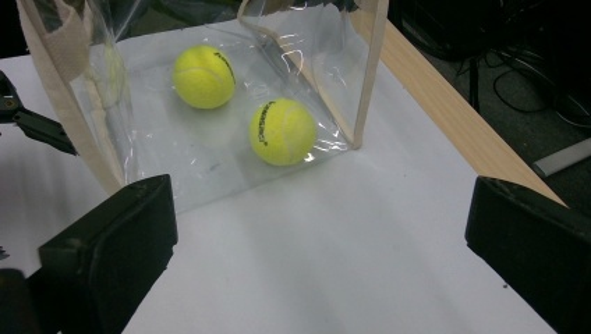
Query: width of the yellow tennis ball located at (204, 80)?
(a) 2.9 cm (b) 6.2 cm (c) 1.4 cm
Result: b
